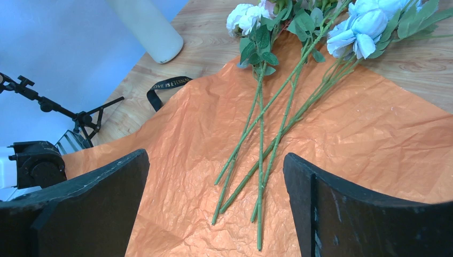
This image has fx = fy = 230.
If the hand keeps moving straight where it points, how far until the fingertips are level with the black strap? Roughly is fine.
34 cm
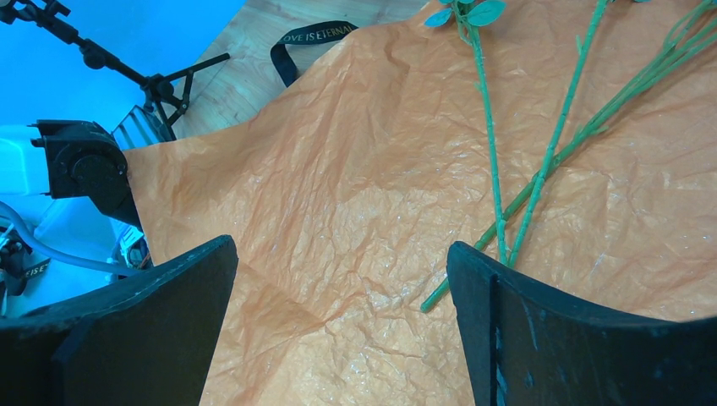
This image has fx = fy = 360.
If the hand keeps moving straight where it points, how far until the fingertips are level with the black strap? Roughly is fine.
36 cm
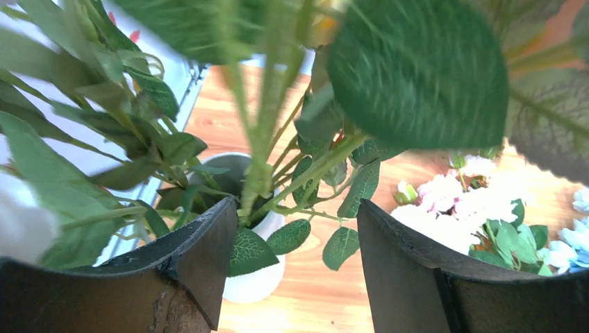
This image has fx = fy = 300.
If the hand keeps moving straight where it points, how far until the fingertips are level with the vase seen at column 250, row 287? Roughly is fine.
3 cm
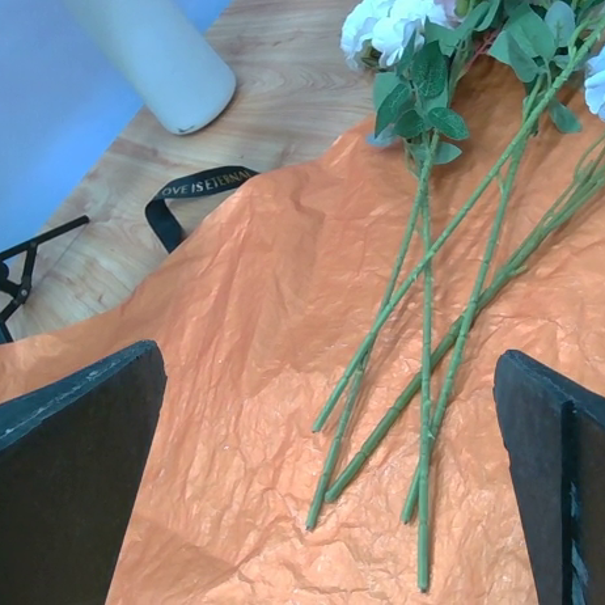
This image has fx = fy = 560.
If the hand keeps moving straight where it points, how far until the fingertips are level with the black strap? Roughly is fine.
34 cm
